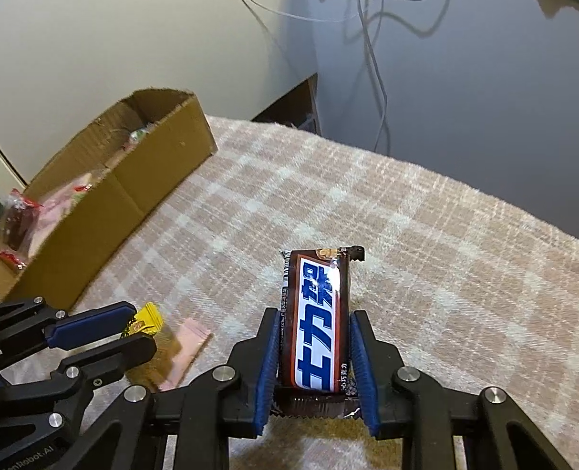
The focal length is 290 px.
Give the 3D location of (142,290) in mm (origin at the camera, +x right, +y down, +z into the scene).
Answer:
(-109, 40, 194)

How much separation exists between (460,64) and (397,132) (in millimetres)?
243

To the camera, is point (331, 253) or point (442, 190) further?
point (442, 190)

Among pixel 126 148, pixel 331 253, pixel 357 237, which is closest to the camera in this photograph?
pixel 331 253

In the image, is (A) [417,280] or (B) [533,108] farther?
(B) [533,108]

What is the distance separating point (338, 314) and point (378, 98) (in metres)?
0.62

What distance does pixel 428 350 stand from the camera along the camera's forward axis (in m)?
0.13

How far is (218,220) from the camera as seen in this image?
0.22 meters

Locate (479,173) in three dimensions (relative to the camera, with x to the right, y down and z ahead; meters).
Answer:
(0.425, -0.144, 0.548)

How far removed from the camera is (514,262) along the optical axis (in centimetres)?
14.3

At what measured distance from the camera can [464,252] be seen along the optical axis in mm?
157

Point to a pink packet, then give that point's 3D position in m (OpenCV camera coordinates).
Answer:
(186, 348), at (-0.063, 0.067, 0.159)

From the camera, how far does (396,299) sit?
0.15 meters

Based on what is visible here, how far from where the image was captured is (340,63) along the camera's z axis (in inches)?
23.11

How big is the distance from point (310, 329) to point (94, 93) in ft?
1.32

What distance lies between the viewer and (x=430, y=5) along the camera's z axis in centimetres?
35.8

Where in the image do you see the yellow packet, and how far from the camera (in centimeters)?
[144,320], 14.6 centimeters

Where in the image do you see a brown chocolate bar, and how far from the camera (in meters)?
[317,320], 0.108 meters

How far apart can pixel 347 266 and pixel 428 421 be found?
2.89 inches

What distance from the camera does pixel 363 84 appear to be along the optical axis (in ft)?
1.95
